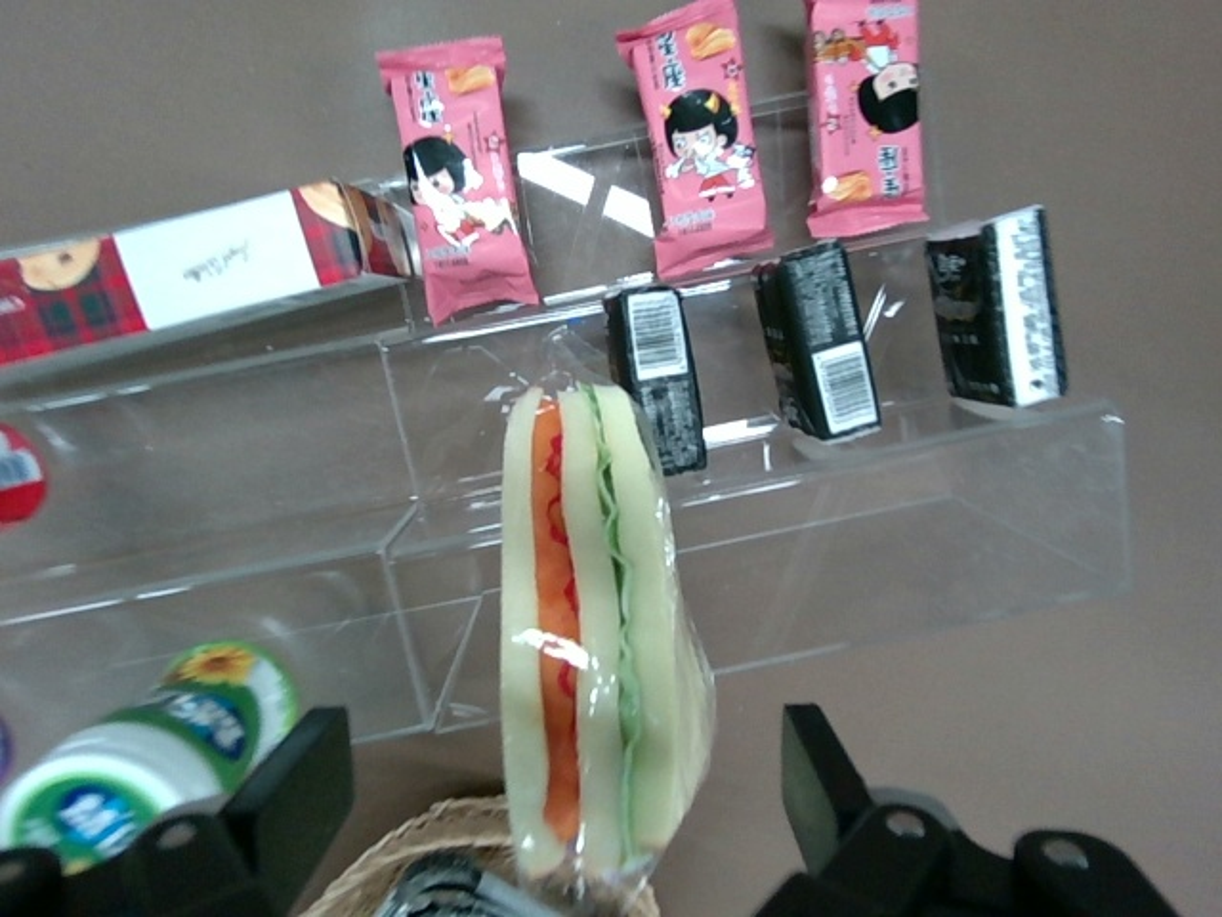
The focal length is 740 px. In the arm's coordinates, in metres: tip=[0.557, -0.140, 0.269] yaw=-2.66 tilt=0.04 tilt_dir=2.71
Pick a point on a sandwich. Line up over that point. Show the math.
Sandwich: at (604, 669)
Spot straight below the gripper: (581, 607)
Gap right in the image ≈ 0.006 m
Gap up in the image ≈ -0.014 m
Image right, in the arm's axes = (cos(yaw), sin(yaw)) = (cos(-2.66), sin(-2.66)) = (-0.886, -0.463)
Image up, in the arm's axes = (-sin(yaw), cos(yaw)) = (0.463, -0.886)
Move = gap right × image right + gap up × image up = 0.006 × (-0.886, -0.463) + (-0.014) × (0.463, -0.886) = (-0.012, 0.010) m
Goal = tip + move = (0.557, -0.140) + (-0.012, 0.010) = (0.545, -0.130) m
Length of the move = √((-0.012)² + 0.010²) = 0.016 m
Lined up before moving (within 0.02 m)? 0.016 < 0.02, so yes
